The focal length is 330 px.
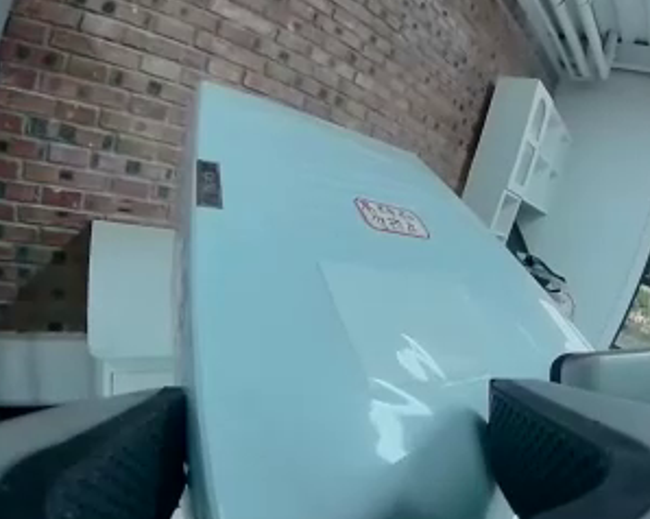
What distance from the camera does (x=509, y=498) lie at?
6.9 centimetres

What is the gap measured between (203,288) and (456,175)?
196.6 centimetres

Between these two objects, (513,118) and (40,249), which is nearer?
(40,249)

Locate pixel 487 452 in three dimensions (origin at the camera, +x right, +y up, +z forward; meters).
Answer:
(0.046, -0.056, 0.082)

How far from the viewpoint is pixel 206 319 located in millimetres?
79

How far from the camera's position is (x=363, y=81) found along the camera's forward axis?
1.168 metres

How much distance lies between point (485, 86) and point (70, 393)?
2427mm

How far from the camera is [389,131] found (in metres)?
1.355

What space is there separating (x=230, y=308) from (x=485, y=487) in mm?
84

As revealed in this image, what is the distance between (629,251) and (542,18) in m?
1.819

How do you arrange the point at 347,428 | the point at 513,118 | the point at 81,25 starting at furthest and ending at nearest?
the point at 513,118 > the point at 81,25 > the point at 347,428

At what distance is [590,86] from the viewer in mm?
2087

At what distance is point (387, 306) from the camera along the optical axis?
0.355 ft

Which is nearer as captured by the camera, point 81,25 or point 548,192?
point 81,25

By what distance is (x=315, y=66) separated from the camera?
3.368ft

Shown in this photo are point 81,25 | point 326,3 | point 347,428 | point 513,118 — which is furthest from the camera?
point 513,118

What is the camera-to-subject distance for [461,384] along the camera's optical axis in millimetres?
98

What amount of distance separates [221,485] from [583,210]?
295.1cm

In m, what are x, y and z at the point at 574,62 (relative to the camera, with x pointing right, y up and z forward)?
(1.998, 1.539, 1.962)

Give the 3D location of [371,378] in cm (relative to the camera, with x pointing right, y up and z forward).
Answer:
(1.3, -3.3, 8.9)

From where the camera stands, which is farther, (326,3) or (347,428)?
(326,3)

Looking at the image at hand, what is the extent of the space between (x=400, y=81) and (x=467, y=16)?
641 mm

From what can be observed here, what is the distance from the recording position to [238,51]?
86.2 cm
